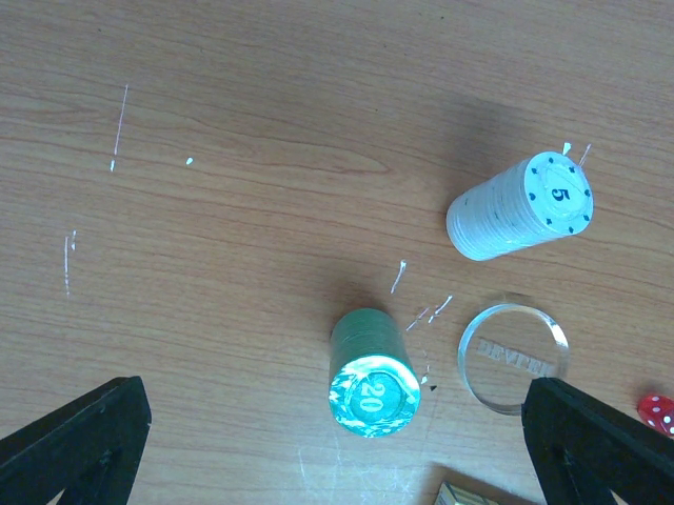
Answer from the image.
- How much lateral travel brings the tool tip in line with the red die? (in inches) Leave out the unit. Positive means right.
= 7.1
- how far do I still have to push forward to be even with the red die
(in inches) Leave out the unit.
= 4.0
